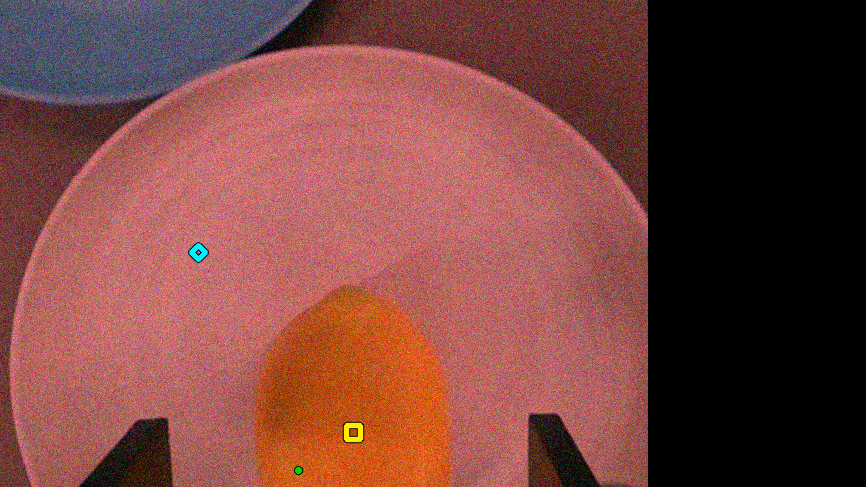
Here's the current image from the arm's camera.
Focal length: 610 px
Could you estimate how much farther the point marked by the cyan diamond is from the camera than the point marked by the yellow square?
1.8 inches
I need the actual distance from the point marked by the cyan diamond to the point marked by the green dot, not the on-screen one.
3.3 inches
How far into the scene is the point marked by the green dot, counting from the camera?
7.2 inches
